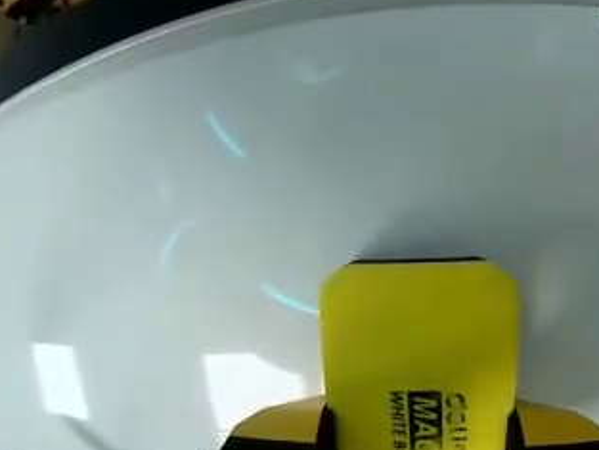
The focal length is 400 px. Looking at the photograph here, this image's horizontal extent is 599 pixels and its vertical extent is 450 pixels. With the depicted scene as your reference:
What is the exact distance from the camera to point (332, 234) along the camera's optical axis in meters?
0.123

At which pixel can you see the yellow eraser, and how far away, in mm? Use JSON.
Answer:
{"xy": [420, 412], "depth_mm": 84}

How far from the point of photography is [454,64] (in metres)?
0.114

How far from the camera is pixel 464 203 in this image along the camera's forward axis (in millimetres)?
112

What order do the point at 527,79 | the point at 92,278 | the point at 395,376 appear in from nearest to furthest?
the point at 395,376 → the point at 527,79 → the point at 92,278

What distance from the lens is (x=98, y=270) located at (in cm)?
15.3

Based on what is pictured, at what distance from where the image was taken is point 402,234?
117mm

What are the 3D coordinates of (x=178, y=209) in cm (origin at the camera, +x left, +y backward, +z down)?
(4.4, -14.1, -0.5)

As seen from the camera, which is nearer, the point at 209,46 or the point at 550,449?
the point at 550,449

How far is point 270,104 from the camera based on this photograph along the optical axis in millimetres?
132

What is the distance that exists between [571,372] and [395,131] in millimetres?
95

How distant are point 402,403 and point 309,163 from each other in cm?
7.6

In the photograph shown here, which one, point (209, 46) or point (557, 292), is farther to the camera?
point (209, 46)

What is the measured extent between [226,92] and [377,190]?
6.5 cm

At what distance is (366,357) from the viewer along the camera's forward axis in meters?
0.089

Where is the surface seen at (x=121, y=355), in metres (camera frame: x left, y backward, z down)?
(0.076, -0.148, 0.050)

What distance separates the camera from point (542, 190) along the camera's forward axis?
0.105 m
